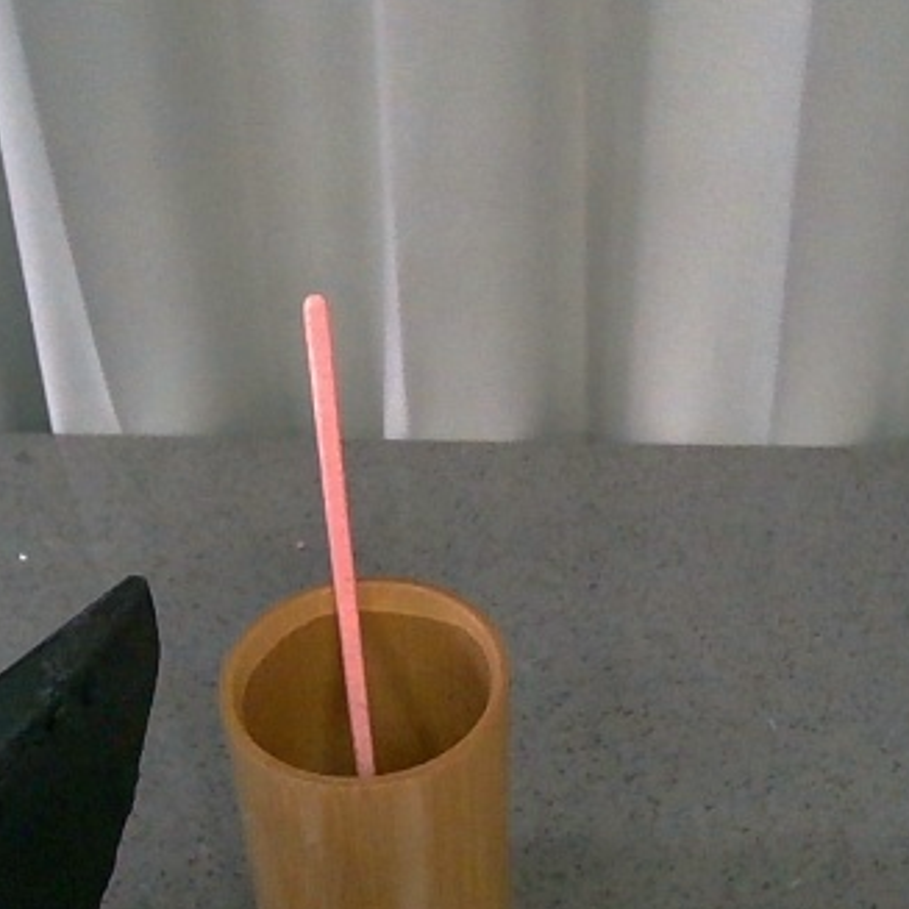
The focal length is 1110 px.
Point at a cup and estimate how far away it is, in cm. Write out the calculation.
Pixel: (379, 874)
Endpoints: (237, 796), (507, 796)
Span in the image = 507 - 237 = 270 px
Actual span ≈ 7.5 cm
Depth = focal length * actual span / span in the image = 1110 * 7.5 / 270 = 30.8 cm
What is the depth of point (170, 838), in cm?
41.3
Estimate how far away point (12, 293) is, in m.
0.652
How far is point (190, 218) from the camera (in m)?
0.595
